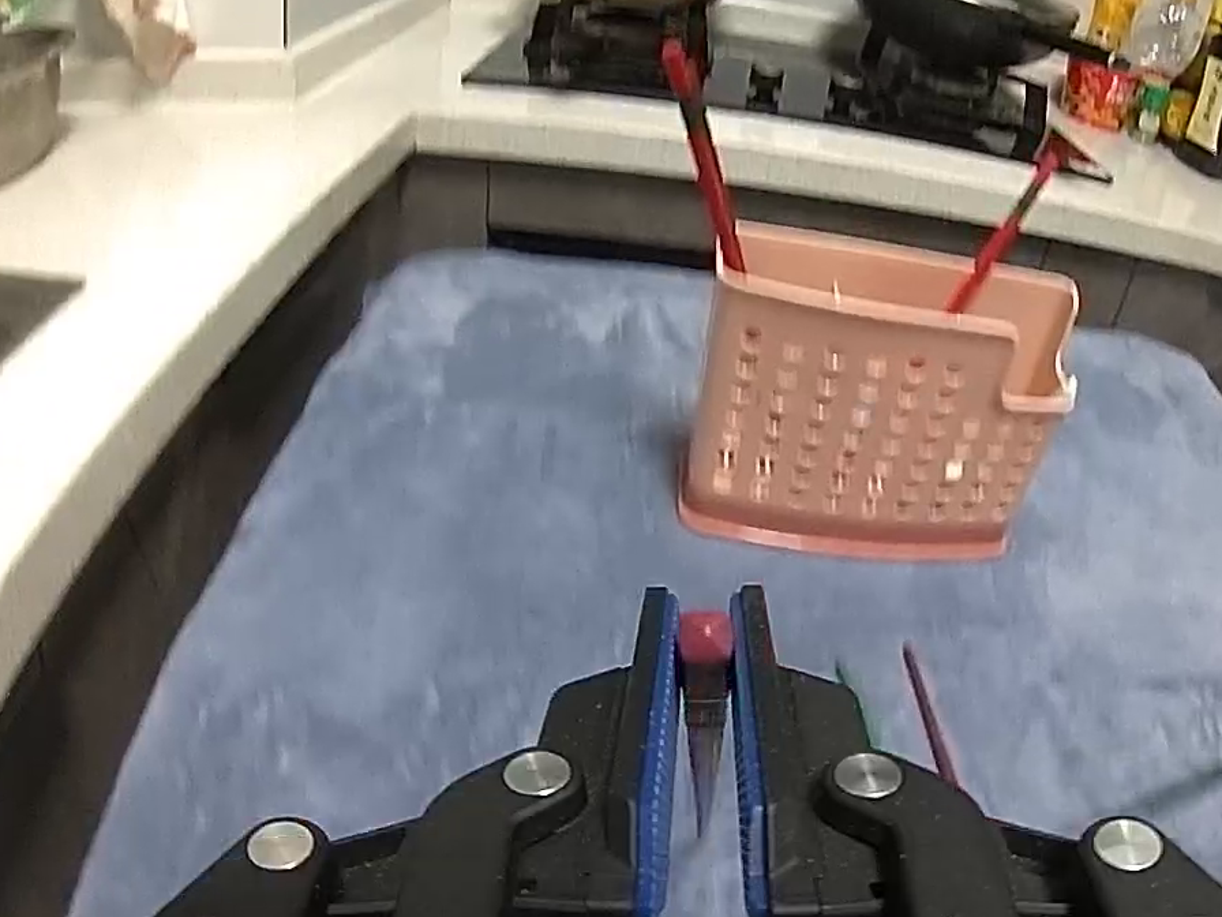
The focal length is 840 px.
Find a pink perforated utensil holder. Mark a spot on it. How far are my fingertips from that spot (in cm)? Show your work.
Where the fingertips would meet: pixel (702, 609), depth: about 13.1 cm
Pink perforated utensil holder: pixel (873, 415), depth: about 38.9 cm
Ahead = object depth - fingertip depth = 38.9 - 13.1 = 25.8 cm
Right of the fingertips: about 8.0 cm
Down from the fingertips: about -2.3 cm
Total distance = sqrt(ahead^2 + right^2 + down^2) = sqrt(25.8^2 + 8.0^2 + (-2.3)^2) = 27.1 cm
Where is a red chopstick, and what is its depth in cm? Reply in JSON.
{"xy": [705, 681], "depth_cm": 11.6}
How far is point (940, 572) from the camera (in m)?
0.434
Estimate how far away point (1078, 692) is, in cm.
37.5
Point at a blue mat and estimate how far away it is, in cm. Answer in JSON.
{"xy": [457, 545], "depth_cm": 40.4}
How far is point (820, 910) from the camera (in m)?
0.065
